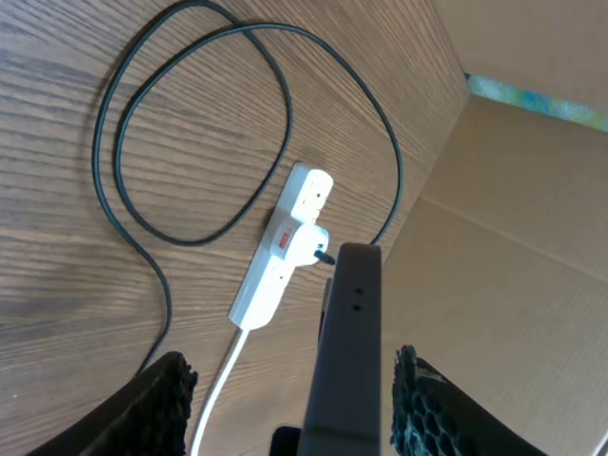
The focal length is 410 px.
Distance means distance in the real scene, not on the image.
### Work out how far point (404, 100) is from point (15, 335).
~52.6 cm.

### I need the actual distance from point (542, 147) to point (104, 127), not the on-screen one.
~67.8 cm.

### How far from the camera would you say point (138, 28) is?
~26.9 cm.

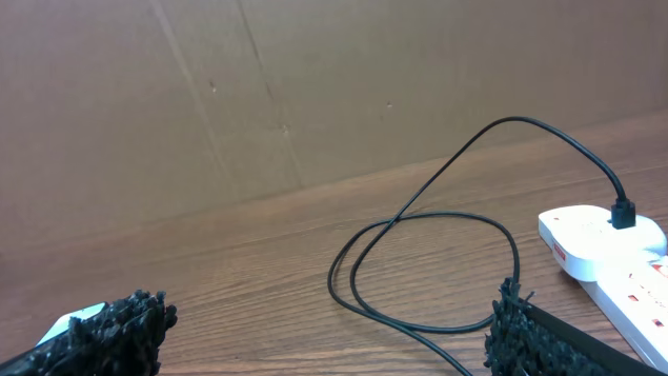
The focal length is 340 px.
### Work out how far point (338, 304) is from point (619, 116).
~55.3 cm.

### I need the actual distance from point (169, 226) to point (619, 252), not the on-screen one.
~70.0 cm.

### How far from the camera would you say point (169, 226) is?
~69.0 cm.

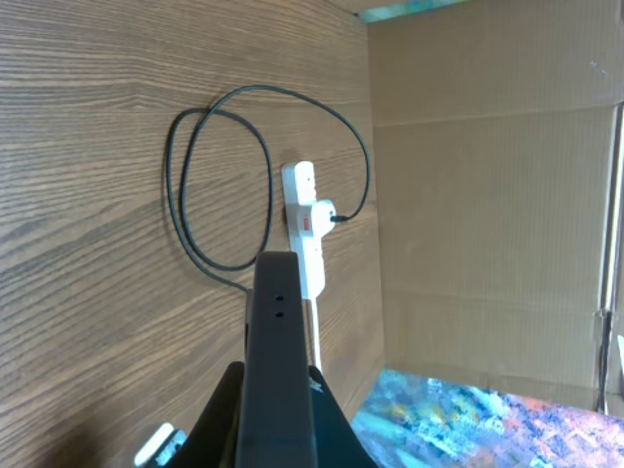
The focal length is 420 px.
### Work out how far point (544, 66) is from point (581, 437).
~73.9 cm.

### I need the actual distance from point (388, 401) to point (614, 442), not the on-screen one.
~46.3 cm.

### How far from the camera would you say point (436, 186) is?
~91.5 cm.

